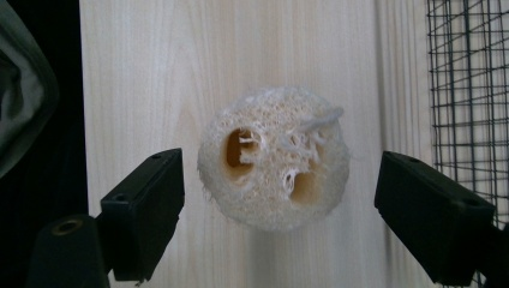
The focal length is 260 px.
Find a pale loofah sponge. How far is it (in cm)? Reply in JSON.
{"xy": [273, 154], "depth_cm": 10.2}
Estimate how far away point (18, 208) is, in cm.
25.0
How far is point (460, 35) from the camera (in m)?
0.188
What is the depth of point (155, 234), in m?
0.074
